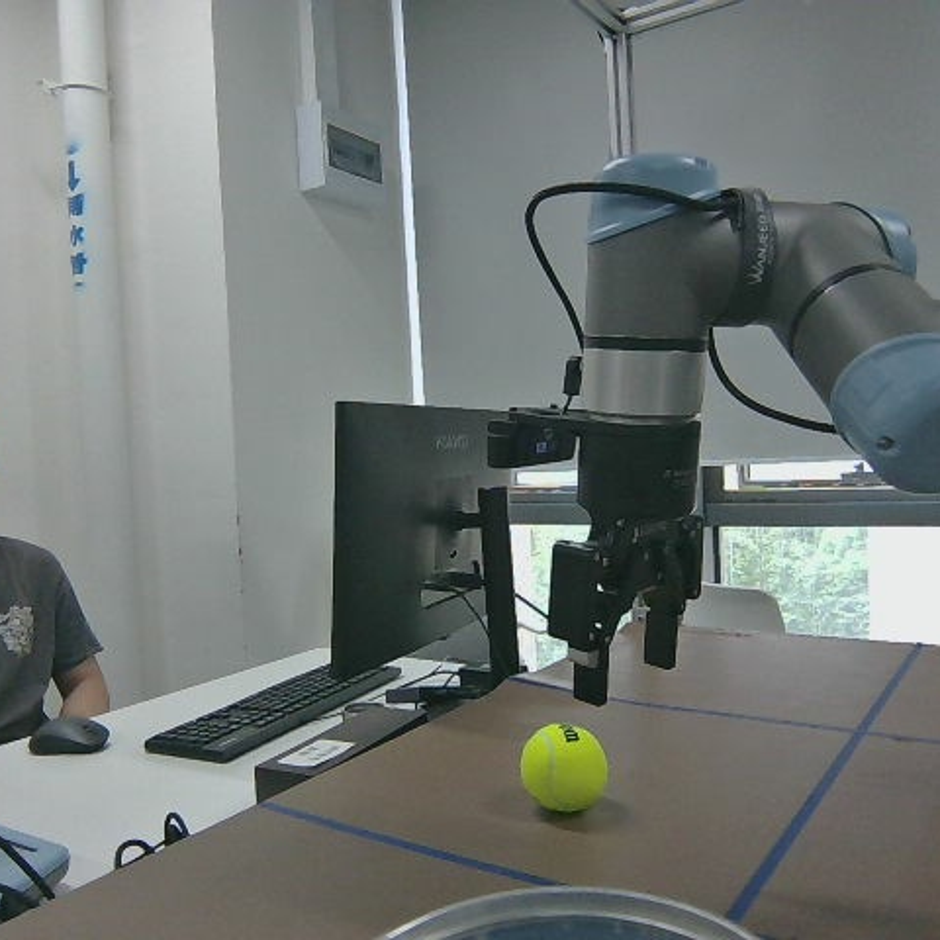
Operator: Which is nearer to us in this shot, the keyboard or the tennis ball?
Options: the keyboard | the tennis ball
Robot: the tennis ball
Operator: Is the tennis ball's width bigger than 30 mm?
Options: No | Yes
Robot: Yes
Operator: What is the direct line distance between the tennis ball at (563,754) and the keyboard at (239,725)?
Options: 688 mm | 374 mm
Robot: 688 mm
